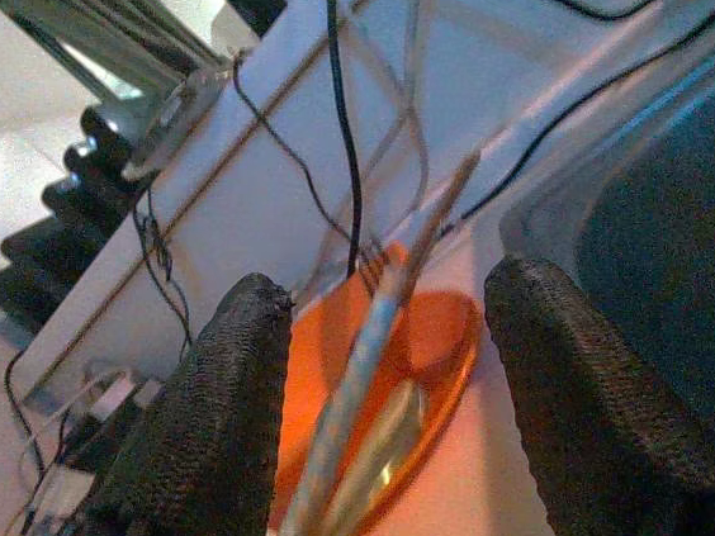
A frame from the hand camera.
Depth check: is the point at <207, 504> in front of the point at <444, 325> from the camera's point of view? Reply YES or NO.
YES
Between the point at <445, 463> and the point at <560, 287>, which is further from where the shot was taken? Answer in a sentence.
Given the point at <560, 287> and the point at <445, 463>, the farther one from the lens is the point at <445, 463>.
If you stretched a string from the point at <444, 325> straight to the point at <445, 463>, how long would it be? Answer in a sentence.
Measured in 3D, the distance from the point at <444, 325> to the point at <445, 463> is 9.5 cm.
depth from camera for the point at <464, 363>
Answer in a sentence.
The distance between the lens and the point at <464, 363> is 26.4 cm.
